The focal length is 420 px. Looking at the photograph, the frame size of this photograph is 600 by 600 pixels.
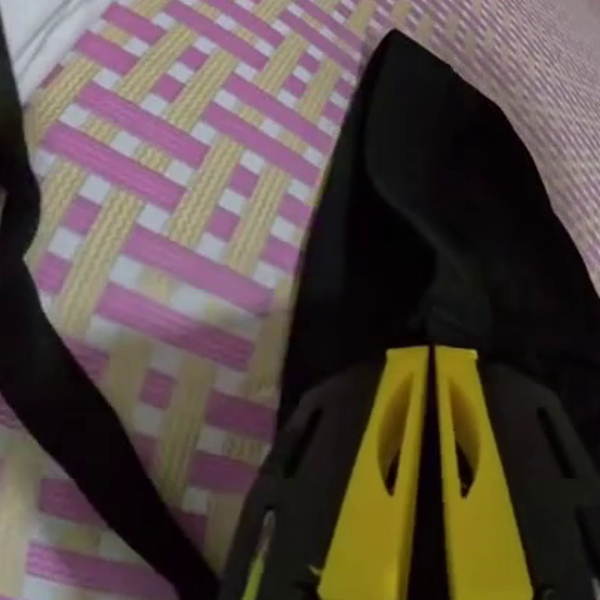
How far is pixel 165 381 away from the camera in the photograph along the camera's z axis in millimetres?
201

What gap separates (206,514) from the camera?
0.191 meters

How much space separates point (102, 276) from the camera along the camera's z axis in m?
0.199

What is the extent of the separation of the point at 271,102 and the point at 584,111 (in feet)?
2.199

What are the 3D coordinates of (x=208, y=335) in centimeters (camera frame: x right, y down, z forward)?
(-4.7, 1.7, 21.6)

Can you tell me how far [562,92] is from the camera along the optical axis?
0.570 metres

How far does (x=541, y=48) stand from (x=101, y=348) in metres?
0.769

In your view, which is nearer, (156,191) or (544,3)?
(156,191)

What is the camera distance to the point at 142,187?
0.217m

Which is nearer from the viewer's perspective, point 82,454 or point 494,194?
point 82,454

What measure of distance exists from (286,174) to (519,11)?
2.068ft

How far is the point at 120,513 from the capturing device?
0.574ft

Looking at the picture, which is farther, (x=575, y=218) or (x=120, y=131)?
(x=575, y=218)

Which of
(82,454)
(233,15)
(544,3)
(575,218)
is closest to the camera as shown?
(82,454)

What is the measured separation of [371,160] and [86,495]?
10.33 inches

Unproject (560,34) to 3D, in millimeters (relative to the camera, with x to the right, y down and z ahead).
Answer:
(486, -584, 665)

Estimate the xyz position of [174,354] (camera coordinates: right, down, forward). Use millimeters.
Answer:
(-63, 25, 206)

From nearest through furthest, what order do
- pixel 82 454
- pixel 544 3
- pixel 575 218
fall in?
1. pixel 82 454
2. pixel 575 218
3. pixel 544 3

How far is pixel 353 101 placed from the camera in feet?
1.004

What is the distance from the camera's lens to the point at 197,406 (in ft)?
0.674

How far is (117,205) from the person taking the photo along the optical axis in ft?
0.687

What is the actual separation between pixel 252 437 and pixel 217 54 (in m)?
0.236

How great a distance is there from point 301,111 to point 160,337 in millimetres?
175
